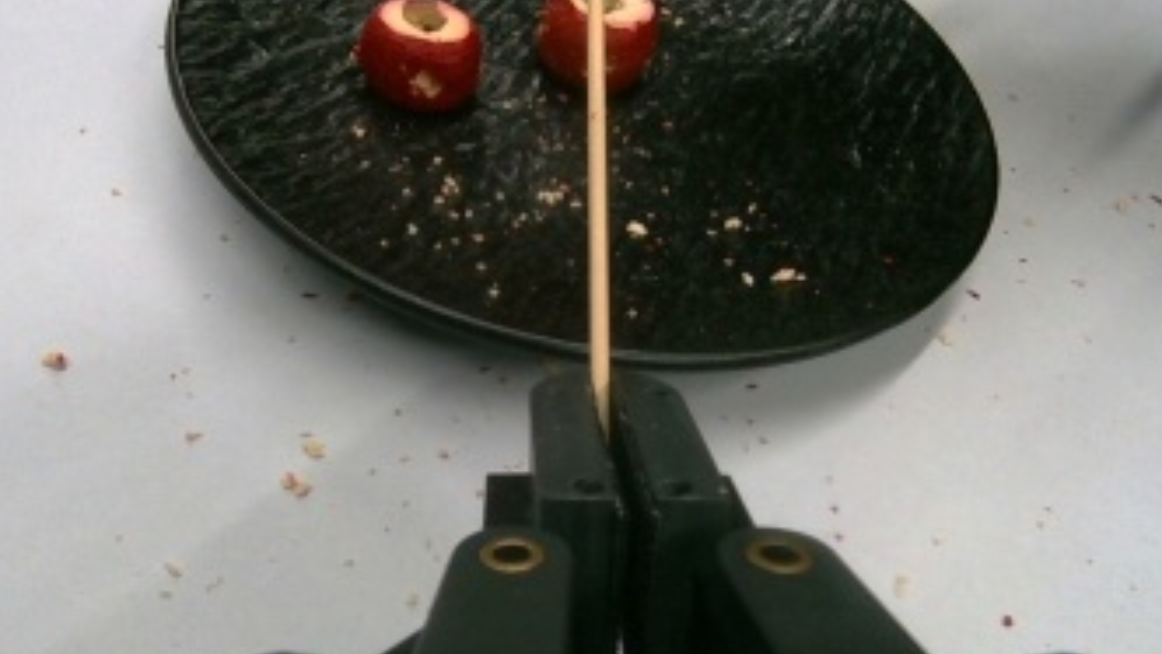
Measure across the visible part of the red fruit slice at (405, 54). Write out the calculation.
True size ≈ 3.0 cm
Edge pixels: (355, 54), (481, 54)
Apparent size = 481 - 355 = 126 px
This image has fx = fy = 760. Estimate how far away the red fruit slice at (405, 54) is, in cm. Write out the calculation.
Depth = focal length · true size / apparent size = 760 · 3.0 / 126 = 18.1 cm
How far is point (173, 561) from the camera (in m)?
0.129
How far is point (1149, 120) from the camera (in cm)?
25.5
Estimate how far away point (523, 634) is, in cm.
6.0
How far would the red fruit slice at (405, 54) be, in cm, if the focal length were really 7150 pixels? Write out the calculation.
Depth = focal length · true size / apparent size = 7150 · 3.0 / 126 = 170.2 cm
